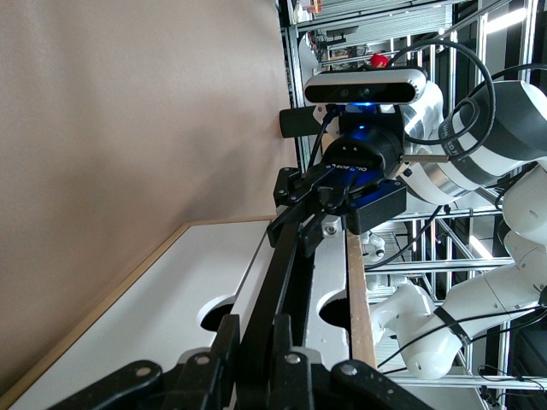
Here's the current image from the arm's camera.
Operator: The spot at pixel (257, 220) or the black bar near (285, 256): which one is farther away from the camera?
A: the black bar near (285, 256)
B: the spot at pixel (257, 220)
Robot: B
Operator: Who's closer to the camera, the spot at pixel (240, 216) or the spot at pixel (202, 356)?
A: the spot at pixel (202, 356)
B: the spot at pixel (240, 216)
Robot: A
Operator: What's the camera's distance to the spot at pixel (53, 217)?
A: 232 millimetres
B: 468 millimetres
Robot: A
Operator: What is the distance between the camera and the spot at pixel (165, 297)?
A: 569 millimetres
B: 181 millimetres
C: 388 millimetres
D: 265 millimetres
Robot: D
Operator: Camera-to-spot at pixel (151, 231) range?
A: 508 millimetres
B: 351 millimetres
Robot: B
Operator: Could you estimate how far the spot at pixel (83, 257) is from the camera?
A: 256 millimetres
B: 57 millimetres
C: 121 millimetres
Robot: A
